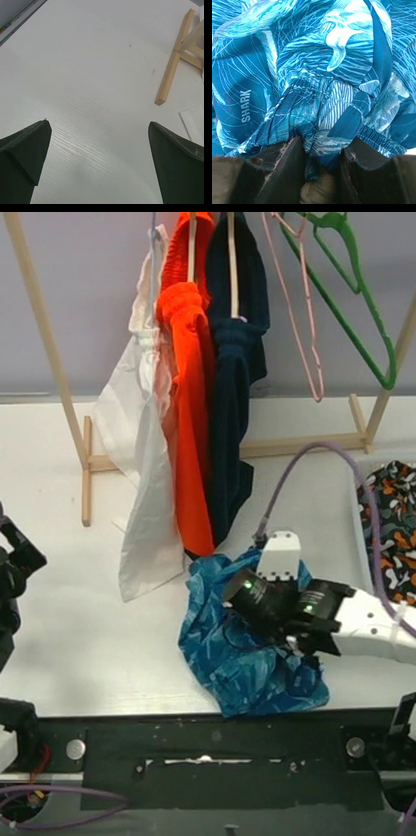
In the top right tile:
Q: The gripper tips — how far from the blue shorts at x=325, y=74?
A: About 0.066 metres.
